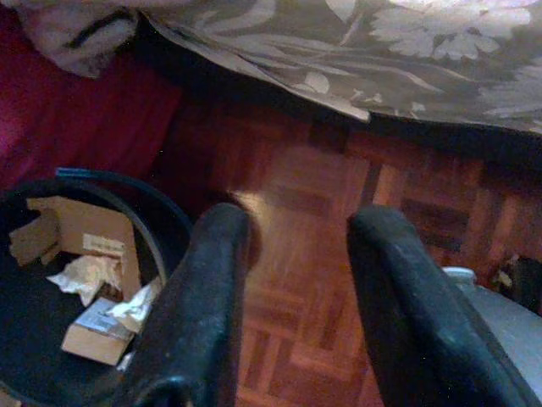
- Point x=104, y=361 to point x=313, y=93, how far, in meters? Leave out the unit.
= 0.480
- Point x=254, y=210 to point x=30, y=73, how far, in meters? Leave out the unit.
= 0.415
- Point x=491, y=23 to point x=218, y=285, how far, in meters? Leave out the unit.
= 0.295
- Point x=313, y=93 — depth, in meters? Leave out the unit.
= 0.433
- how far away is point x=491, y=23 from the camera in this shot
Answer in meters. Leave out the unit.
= 0.250
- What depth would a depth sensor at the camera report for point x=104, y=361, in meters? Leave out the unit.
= 0.498
